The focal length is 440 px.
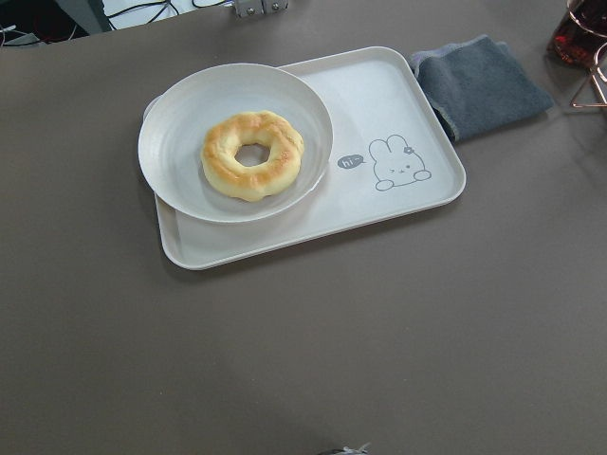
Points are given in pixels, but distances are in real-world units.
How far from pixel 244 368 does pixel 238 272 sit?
8.7 cm

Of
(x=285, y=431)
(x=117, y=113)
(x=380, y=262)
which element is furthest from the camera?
(x=117, y=113)

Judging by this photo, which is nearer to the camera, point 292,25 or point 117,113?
point 117,113

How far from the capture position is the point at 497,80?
50.0 centimetres

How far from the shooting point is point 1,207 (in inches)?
17.72

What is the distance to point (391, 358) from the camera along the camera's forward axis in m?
0.375

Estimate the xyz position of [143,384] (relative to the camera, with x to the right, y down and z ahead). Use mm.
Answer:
(-135, 130, 370)

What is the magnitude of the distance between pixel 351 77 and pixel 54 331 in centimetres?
40.5

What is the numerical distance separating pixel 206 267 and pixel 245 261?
0.036m

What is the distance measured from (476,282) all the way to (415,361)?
0.309 feet

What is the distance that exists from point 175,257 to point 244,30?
314mm

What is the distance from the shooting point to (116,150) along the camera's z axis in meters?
0.479

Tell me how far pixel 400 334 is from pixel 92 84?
0.447 metres

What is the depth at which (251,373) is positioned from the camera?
0.372 metres

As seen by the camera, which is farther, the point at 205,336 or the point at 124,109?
the point at 124,109

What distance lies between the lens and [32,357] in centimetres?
38.2

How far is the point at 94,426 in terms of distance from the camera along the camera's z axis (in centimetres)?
35.7

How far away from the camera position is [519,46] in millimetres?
534

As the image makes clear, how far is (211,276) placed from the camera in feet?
1.352

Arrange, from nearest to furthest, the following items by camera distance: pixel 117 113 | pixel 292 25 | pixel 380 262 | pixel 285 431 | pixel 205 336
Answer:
pixel 285 431 < pixel 205 336 < pixel 380 262 < pixel 117 113 < pixel 292 25

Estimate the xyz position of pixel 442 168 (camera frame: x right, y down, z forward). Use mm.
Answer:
(143, -64, 456)

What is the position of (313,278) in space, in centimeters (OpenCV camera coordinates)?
(0.9, 4.5, 40.9)

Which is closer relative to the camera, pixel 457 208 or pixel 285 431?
pixel 285 431
